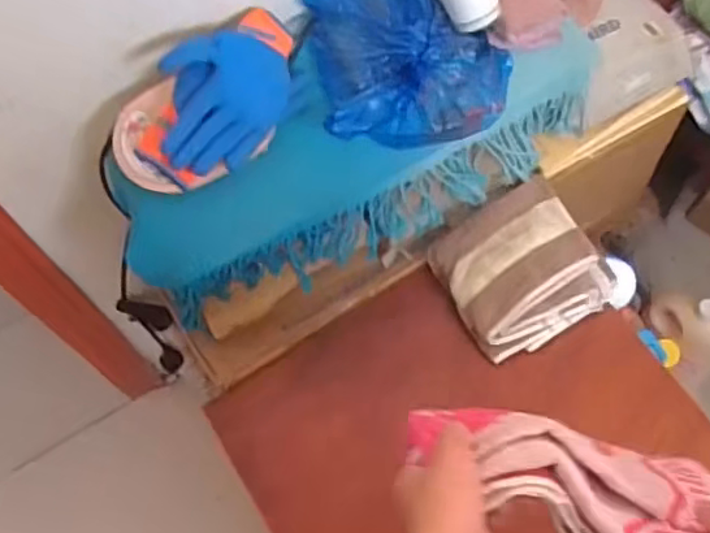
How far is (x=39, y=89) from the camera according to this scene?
0.803 meters

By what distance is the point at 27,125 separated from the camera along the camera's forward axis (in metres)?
0.810

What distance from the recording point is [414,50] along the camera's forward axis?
788mm

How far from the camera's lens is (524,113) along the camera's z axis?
35.50 inches

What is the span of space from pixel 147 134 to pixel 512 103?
0.425 meters

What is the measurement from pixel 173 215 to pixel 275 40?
8.12 inches

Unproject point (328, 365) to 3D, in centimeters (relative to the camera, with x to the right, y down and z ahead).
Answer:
(-3.1, 11.9, 91.5)

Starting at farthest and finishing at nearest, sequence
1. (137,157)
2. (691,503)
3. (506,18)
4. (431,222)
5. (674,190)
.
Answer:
(674,190) → (431,222) → (506,18) → (137,157) → (691,503)

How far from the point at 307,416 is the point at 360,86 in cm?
38.6

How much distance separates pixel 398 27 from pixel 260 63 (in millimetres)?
157

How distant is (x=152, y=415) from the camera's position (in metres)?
1.456

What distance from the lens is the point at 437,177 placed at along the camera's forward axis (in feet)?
2.942

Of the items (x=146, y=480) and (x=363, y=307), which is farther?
(x=146, y=480)

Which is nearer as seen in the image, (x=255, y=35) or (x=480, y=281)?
(x=255, y=35)

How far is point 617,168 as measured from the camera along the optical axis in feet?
3.385

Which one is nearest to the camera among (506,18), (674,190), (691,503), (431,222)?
(691,503)

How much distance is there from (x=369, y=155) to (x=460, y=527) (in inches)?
19.32

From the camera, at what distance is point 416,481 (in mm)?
480

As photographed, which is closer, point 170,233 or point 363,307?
point 170,233

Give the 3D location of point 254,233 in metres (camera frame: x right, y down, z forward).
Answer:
(-0.107, -0.035, 0.815)

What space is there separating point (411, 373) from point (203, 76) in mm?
413

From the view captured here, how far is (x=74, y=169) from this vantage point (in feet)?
2.937

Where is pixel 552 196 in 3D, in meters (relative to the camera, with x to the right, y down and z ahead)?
(0.248, -0.088, 0.942)
